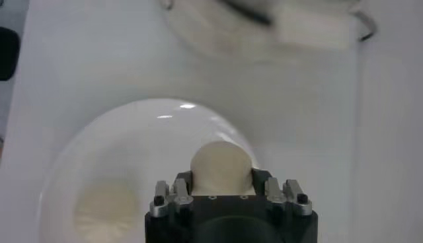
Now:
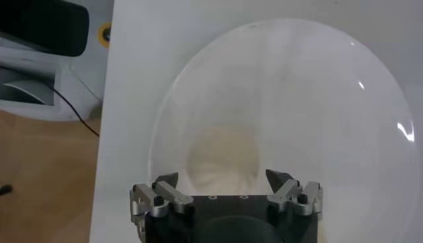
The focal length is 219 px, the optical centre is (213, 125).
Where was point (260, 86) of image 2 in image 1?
[143, 147]
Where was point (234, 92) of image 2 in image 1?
[121, 152]
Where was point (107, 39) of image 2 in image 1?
hidden
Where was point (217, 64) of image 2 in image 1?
[103, 133]
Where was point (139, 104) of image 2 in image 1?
[35, 163]
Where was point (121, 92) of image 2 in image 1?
[18, 153]
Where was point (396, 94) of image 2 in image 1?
[247, 153]
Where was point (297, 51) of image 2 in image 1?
[172, 121]
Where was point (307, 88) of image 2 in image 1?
[182, 148]
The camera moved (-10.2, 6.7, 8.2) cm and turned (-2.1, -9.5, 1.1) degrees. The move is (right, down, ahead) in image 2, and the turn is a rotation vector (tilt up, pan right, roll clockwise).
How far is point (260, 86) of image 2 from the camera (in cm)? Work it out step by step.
In image 1: (143, 147)
Lens distortion: small
Without the rotation = (143, 147) rotated by (2.1, 9.5, -1.1) degrees = (182, 139)
Parallax in x = 182 - 260 = -78 px
Pixels from centre = 182 - 213 = -31 px
Depth = (focal length × move right - pixels from centre × move ahead) / parallax = (219 × (-10.2) - (-31) × 8.2) / (-78) = (-2233.8 - (-254.2)) / (-78) = -1979.6 / (-78) = 25.4 cm
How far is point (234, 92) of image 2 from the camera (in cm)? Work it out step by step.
In image 1: (121, 152)
Lens distortion: small
Without the rotation = (121, 152) rotated by (2.1, 9.5, -1.1) degrees = (162, 144)
Parallax in x = 162 - 234 = -72 px
Pixels from centre = 162 - 213 = -51 px
Depth = (focal length × move right - pixels from centre × move ahead) / parallax = (219 × (-10.2) - (-51) × 8.2) / (-72) = (-2233.8 - (-418.2)) / (-72) = -1815.6 / (-72) = 25.2 cm
